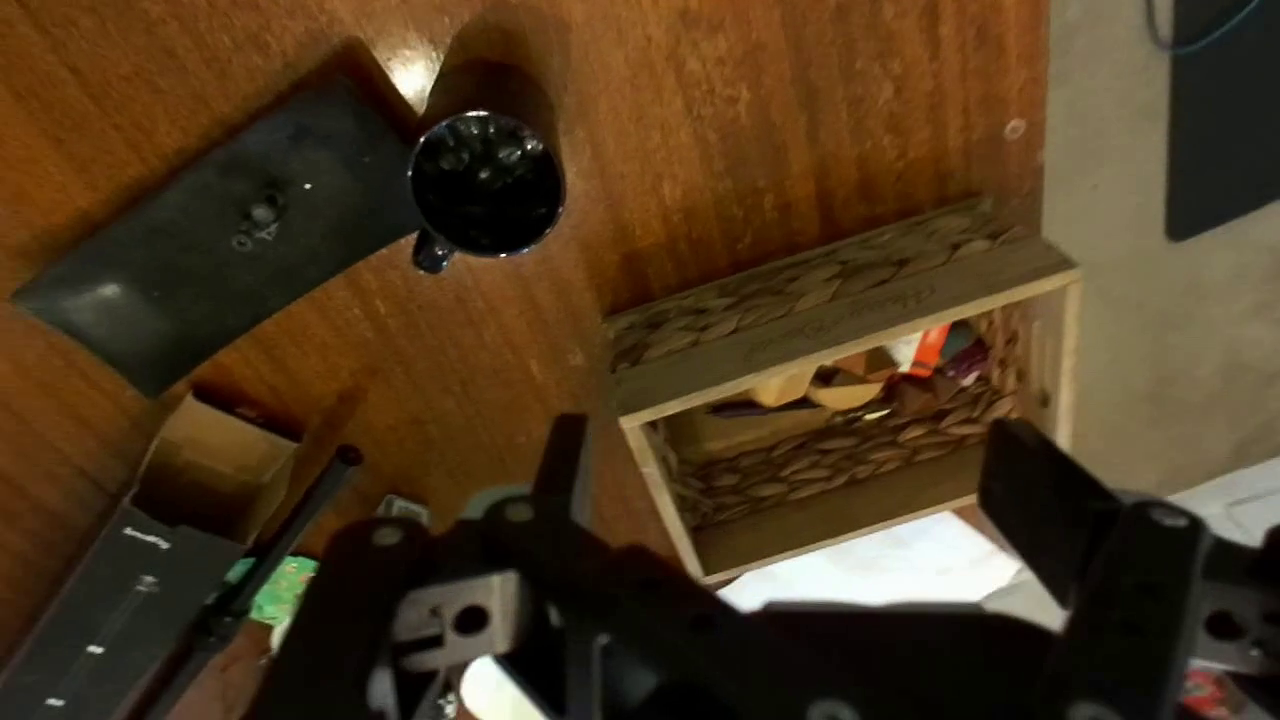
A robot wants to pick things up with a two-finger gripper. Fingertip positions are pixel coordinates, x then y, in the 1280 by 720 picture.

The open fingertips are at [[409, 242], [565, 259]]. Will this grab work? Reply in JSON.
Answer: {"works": false, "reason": "slips"}

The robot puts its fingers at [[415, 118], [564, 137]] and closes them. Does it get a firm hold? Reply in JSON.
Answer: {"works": true}

